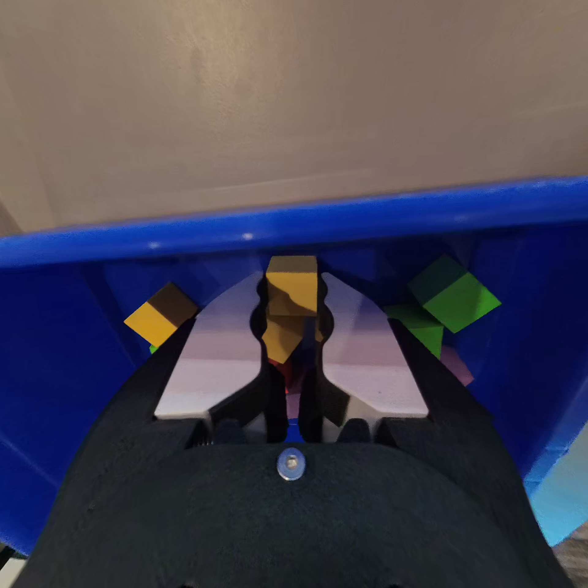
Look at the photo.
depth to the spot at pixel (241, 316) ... 3.7 inches.
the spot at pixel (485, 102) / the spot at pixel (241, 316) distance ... 5.2 inches.
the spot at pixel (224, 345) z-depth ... 3.2 inches.
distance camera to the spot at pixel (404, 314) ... 5.5 inches.
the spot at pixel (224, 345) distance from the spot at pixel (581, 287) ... 5.6 inches.
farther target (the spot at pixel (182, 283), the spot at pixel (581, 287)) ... The spot at pixel (182, 283).
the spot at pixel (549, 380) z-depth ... 4.6 inches.
